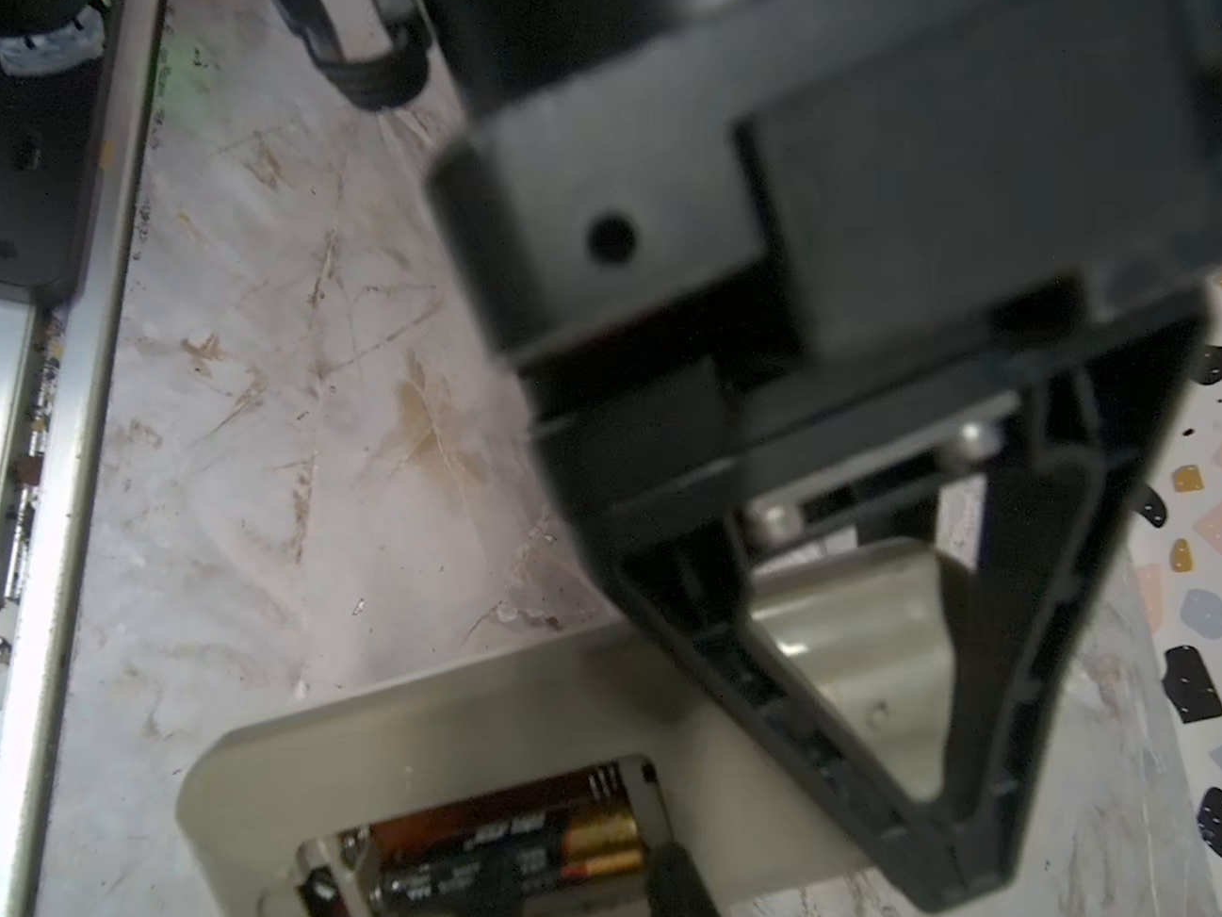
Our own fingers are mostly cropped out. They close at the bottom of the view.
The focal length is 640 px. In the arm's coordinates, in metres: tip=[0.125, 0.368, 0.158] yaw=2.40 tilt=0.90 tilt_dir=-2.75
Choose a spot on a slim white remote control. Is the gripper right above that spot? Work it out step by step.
Slim white remote control: pixel (443, 733)
Spot straight below the gripper: (557, 873)
Gap right in the picture ≈ -0.021 m
Gap up in the picture ≈ 0.020 m
Picture right, in the arm's axes = (cos(yaw), sin(yaw)) = (cos(2.40), sin(2.40)) = (-0.737, 0.675)
Picture up, in the arm's axes = (-sin(yaw), cos(yaw)) = (-0.675, -0.737)
Move = gap right × picture right + gap up × picture up = -0.021 × (-0.737, 0.675) + 0.020 × (-0.675, -0.737) = (0.002, -0.029) m
New position = tip + move = (0.125, 0.368) + (0.002, -0.029) = (0.127, 0.339) m
Distance to move = √(0.002² + (-0.029)²) = 0.029 m
Lined up (within 0.02 m)? 0.029 ≥ 0.02, so no
